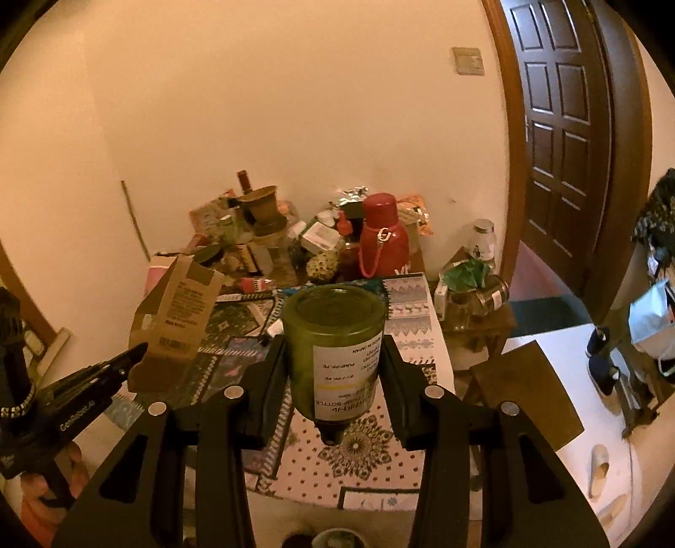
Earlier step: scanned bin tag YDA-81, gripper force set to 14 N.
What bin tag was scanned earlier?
YDA-81
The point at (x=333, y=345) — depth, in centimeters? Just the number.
8.9
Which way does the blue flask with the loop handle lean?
It's red, not blue, and stands upright.
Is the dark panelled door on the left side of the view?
No, the dark panelled door is on the right side.
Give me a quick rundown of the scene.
A gripper holds an upside-down green container with a white label over a table covered with a patterned cloth. The back of the table is cluttered with jars, packets and a flask, and a cardboard box sits on the left. On the right there's a small wooden stand with jars, a doorway and some footwear on the floor.
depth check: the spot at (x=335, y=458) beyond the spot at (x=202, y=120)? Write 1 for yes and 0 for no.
0
